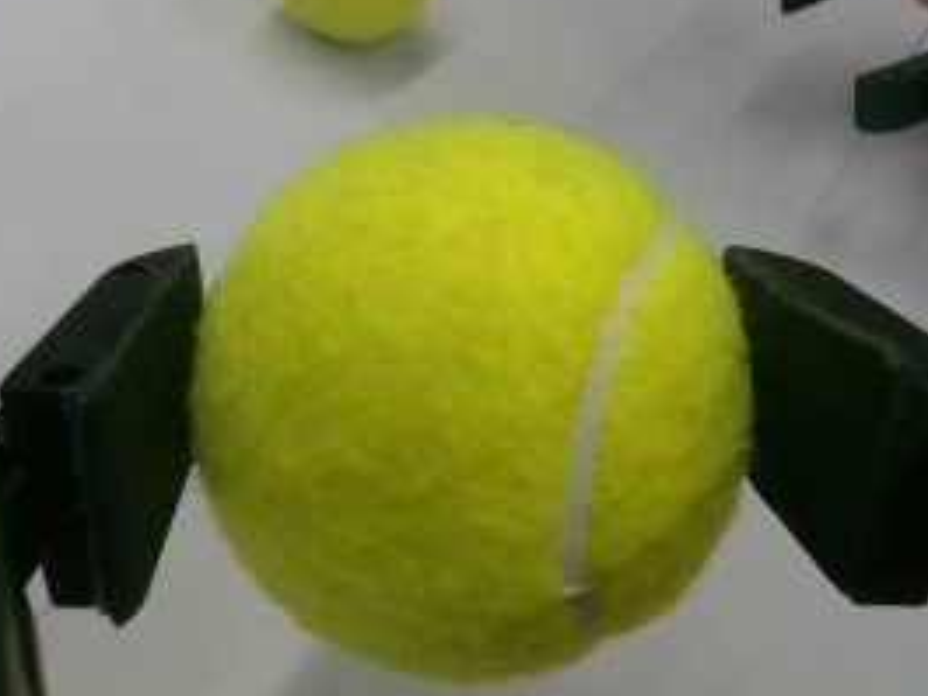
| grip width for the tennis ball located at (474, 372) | 6.6 centimeters. |
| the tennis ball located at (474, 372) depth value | 7.6 centimeters. |
